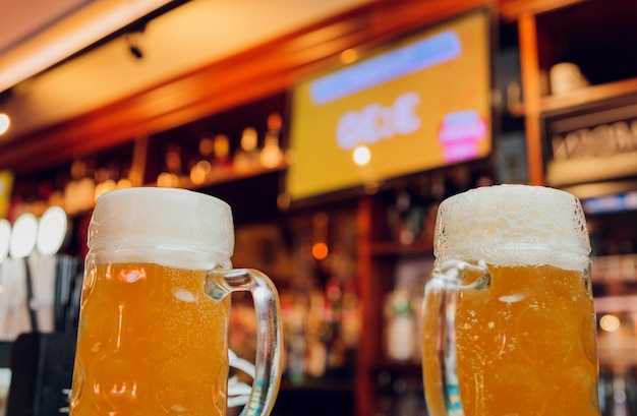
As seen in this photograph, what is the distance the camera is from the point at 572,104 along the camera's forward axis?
2109 mm

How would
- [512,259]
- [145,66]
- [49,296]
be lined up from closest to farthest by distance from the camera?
[512,259]
[49,296]
[145,66]

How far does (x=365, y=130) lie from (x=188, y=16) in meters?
1.05

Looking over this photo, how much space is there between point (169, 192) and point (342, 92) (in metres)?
2.23

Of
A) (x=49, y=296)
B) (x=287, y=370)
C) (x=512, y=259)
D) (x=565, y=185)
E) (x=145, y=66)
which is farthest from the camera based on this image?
(x=145, y=66)

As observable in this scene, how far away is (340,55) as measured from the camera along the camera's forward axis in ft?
9.32

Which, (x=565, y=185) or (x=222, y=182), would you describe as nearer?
(x=565, y=185)

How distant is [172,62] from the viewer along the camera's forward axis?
3.43 metres

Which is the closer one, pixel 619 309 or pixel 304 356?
pixel 619 309

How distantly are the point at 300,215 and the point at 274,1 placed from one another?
1.14 m

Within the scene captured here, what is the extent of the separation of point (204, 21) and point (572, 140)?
1827mm

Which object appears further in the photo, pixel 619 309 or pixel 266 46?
pixel 266 46

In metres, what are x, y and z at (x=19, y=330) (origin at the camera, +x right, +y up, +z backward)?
(-0.45, -0.18, -0.88)

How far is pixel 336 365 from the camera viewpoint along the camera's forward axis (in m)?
2.80

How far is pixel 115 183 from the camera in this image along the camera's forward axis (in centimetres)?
409

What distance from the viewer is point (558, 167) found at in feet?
7.29

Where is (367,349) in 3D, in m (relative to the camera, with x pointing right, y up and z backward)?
(0.21, -0.60, -2.48)

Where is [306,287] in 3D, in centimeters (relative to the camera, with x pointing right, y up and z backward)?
(-7, -48, -353)

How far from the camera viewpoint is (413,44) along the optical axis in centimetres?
251

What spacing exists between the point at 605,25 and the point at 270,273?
2.31 meters

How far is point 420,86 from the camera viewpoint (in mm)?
2430

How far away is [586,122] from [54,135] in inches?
145

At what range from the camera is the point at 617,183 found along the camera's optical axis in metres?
2.11
